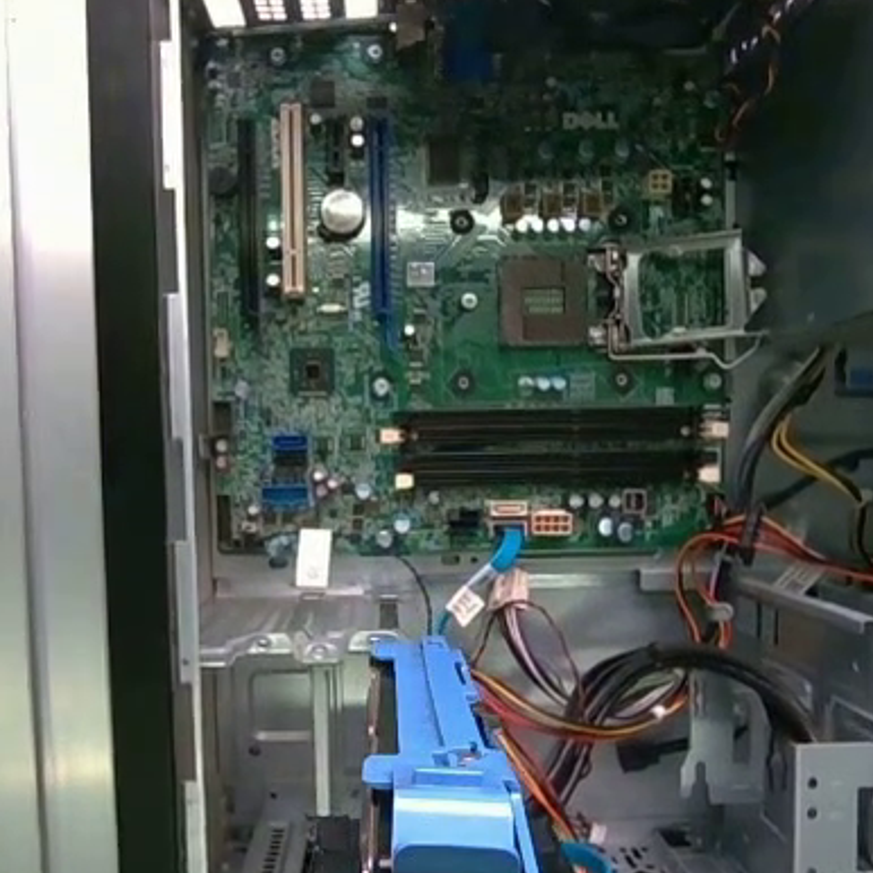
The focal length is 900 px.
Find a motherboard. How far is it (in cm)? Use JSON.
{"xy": [478, 272], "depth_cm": 41.9}
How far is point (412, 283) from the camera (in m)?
0.419
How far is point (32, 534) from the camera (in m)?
0.446
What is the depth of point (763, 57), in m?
0.391
